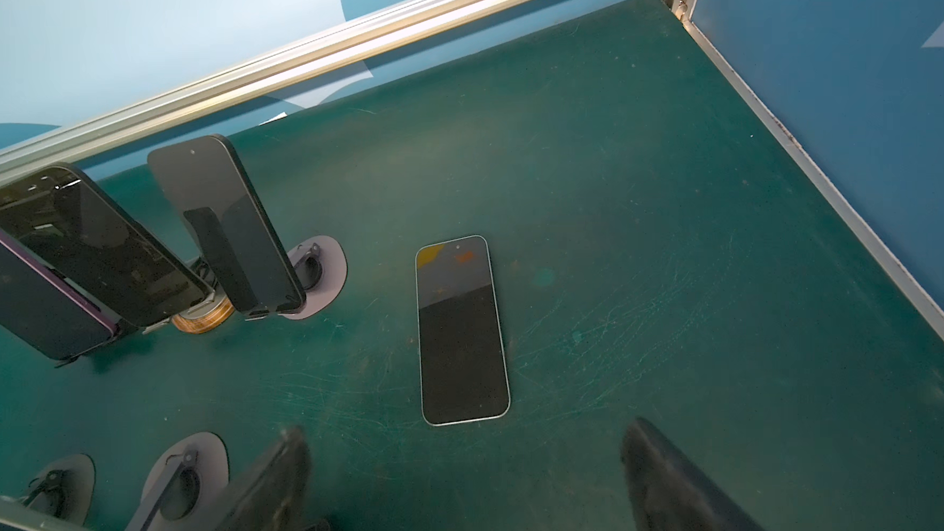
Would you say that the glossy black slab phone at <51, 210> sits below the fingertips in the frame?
no

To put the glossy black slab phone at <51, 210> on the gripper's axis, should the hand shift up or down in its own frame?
down

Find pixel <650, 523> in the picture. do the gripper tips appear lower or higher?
higher

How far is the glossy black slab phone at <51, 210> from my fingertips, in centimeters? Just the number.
36.9

